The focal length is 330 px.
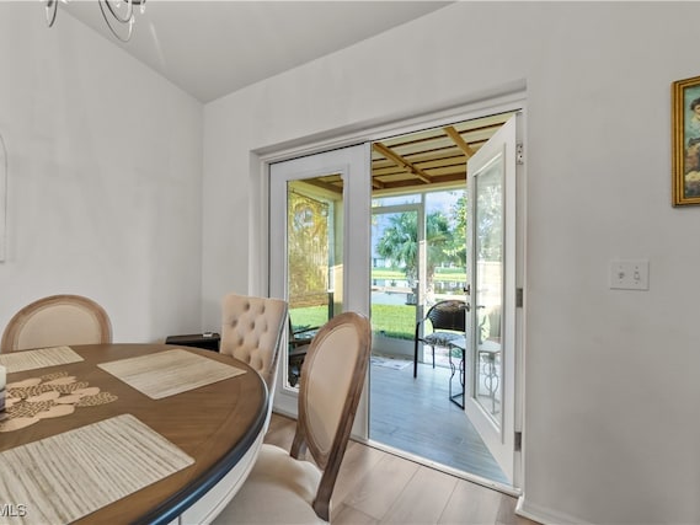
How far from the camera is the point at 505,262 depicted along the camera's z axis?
6.40 ft

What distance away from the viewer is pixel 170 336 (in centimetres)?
278

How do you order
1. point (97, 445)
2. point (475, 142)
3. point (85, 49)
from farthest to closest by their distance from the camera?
point (475, 142)
point (85, 49)
point (97, 445)

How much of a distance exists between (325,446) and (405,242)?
390 centimetres

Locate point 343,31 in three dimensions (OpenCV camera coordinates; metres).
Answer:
(-0.05, -1.49, 2.11)

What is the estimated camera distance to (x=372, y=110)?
211 centimetres

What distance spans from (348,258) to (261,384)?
140 centimetres

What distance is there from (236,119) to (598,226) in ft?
8.87

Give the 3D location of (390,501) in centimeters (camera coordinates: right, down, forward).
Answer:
(20, 121, 167)

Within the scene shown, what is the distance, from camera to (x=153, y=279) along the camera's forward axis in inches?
106

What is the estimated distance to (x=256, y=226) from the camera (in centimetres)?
279

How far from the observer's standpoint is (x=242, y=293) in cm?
274

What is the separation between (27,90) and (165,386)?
237 centimetres

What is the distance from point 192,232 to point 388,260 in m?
2.70

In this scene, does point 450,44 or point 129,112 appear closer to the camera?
point 450,44

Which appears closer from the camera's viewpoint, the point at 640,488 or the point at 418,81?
the point at 640,488

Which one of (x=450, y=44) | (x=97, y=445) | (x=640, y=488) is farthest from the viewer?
(x=450, y=44)

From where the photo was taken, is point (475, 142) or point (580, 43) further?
point (475, 142)

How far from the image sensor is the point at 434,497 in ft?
5.60

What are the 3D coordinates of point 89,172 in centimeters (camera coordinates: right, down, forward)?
(-192, -66, 231)

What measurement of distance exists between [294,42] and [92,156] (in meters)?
1.69

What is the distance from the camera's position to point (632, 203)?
1.44 m

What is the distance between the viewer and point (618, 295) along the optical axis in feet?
4.81
